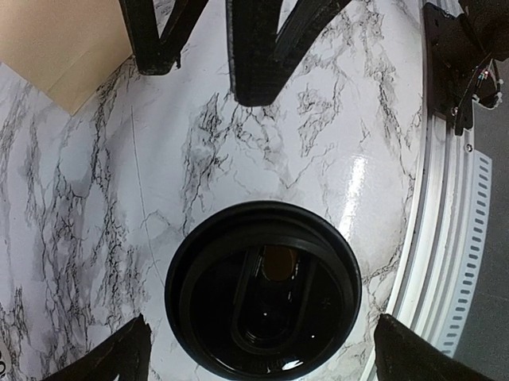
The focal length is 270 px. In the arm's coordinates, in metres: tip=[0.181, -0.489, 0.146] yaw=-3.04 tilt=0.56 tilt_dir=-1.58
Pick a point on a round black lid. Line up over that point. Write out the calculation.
Round black lid: at (262, 298)
Spot straight below the gripper: (261, 330)
Gap right in the picture ≈ 0.000 m
Gap up in the picture ≈ 0.014 m
Picture right, in the arm's axes = (cos(yaw), sin(yaw)) = (cos(-3.04), sin(-3.04)) = (-0.995, -0.101)
Picture up, in the arm's axes = (-sin(yaw), cos(yaw)) = (0.101, -0.995)
Move = gap right × picture right + gap up × picture up = 0.000 × (-0.995, -0.101) + 0.014 × (0.101, -0.995) = (0.001, -0.014) m
New position = tip + move = (0.181, -0.489) + (0.001, -0.014) = (0.182, -0.503) m
Distance to move = √(0.001² + (-0.014)²) = 0.014 m
Lined up to begin with (within 0.02 m)? 0.014 < 0.02, so yes
